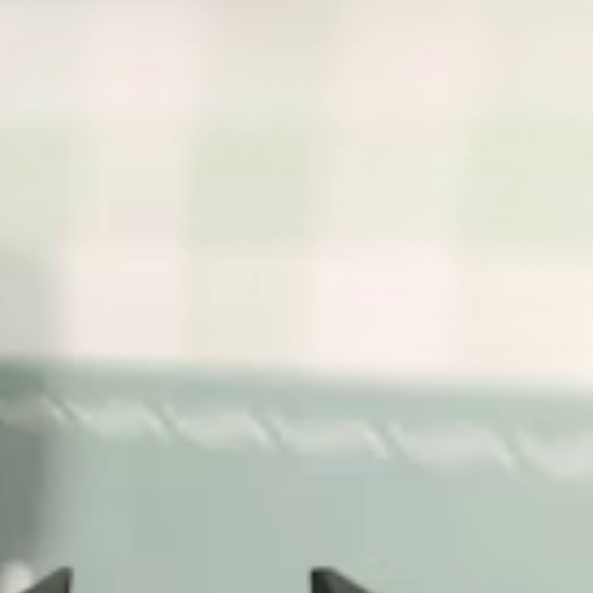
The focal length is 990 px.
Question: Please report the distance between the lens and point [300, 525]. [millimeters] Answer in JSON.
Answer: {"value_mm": 306}

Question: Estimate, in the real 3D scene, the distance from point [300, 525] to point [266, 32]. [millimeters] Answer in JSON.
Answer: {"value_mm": 148}

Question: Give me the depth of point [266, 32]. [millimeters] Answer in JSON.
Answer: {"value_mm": 297}

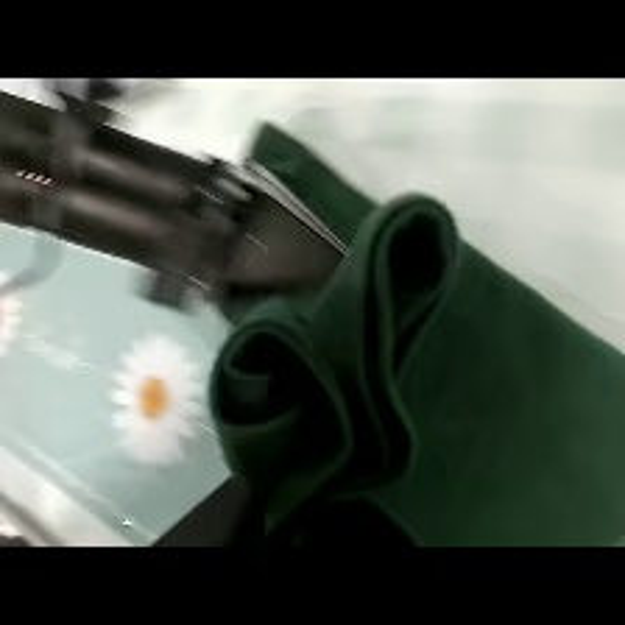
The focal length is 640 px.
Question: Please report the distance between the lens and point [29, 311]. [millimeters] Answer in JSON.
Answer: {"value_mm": 734}

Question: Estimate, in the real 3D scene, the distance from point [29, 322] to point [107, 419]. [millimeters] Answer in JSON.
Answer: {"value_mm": 182}

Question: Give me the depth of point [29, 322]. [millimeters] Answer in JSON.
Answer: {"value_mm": 732}

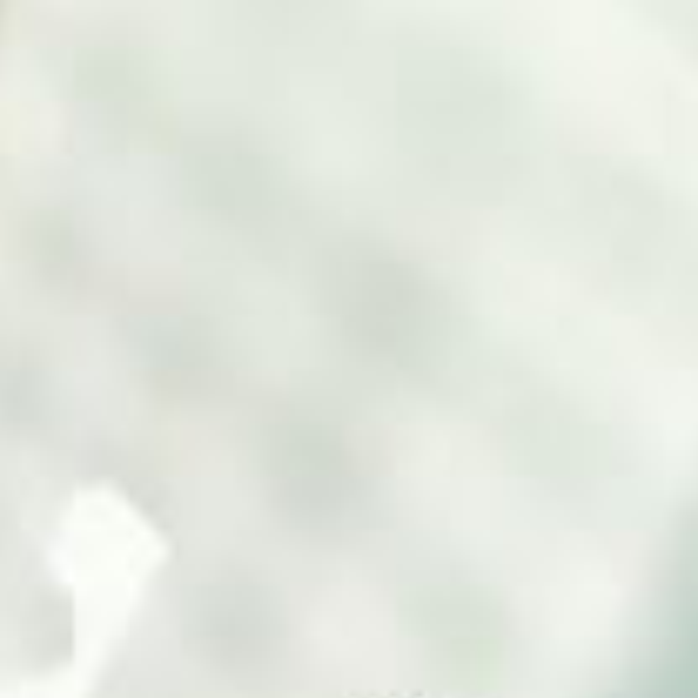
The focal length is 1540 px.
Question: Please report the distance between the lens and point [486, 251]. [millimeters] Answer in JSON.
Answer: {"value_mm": 551}

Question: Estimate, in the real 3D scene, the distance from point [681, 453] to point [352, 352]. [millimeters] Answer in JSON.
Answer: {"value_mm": 137}

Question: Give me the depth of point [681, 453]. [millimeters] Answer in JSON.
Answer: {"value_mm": 515}

